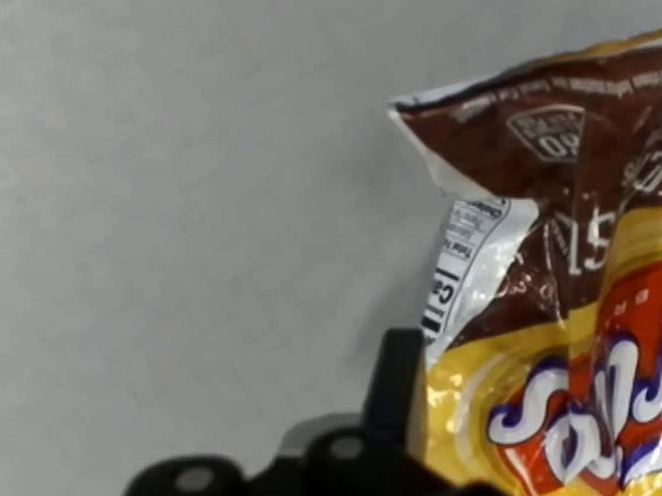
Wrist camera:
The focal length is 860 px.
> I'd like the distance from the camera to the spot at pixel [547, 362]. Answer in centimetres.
19 cm.
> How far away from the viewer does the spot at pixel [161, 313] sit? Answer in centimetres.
23 cm.
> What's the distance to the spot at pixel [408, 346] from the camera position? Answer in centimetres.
15 cm.
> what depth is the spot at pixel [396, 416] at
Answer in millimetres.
124 mm.
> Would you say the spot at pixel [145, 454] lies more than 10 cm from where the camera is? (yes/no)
Yes.
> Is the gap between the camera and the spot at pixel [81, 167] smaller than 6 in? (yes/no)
No.
